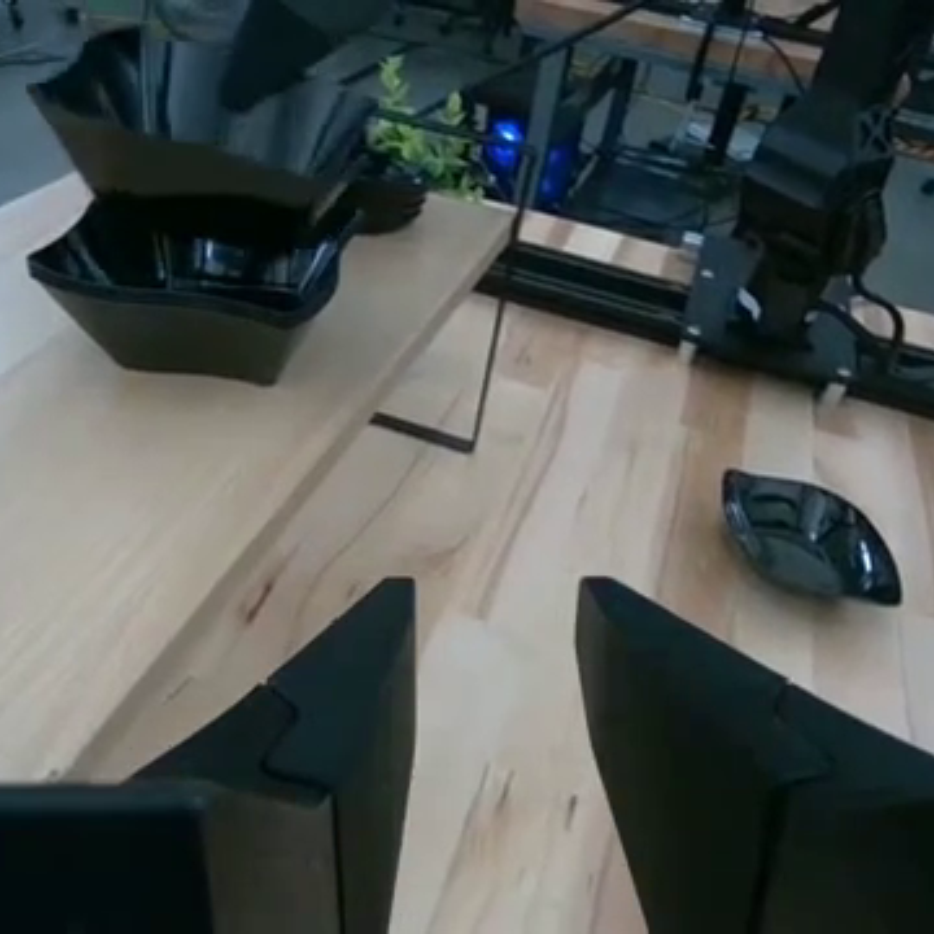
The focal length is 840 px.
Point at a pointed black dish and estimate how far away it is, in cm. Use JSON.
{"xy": [802, 533], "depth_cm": 44.3}
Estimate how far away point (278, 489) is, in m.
0.240
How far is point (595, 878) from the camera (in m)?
0.312
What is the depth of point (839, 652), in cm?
41.4
